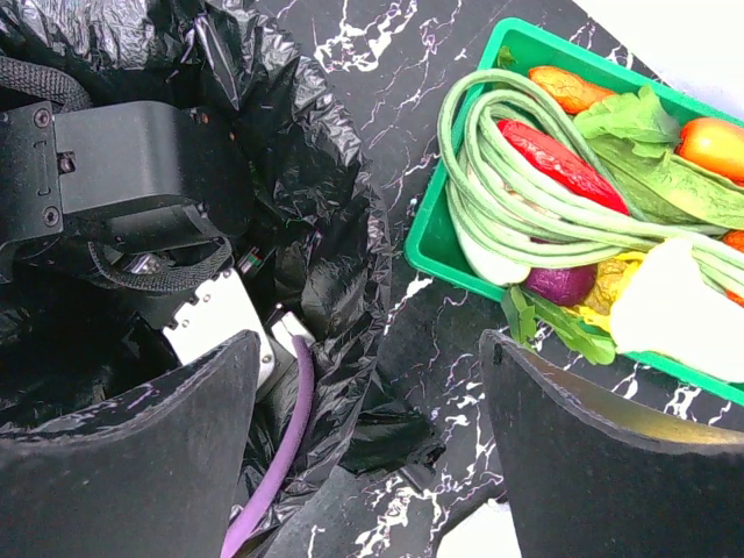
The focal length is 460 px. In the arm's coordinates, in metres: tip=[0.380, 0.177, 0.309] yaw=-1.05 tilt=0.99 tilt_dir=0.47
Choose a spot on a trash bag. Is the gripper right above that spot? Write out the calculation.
Trash bag: at (249, 87)
Where the gripper would land: (353, 340)
Error right in the picture: about -0.048 m
Error up in the picture: about 0.104 m
Picture right, in the arm's axes = (cos(yaw), sin(yaw)) = (cos(-1.05), sin(-1.05)) = (0.498, -0.867)
Picture up, in the arm's axes = (-sin(yaw), cos(yaw)) = (0.867, 0.498)
Move = error right * picture right + error up * picture up = -0.048 * (0.498, -0.867) + 0.104 * (0.867, 0.498) = (0.066, 0.093) m
Target = tip + move = (0.380, 0.177) + (0.066, 0.093) = (0.446, 0.270) m
Distance to move = sqrt(0.066^2 + 0.093^2) = 0.114 m
Lined up (within 0.02 m)? 0.114 >= 0.02, so no
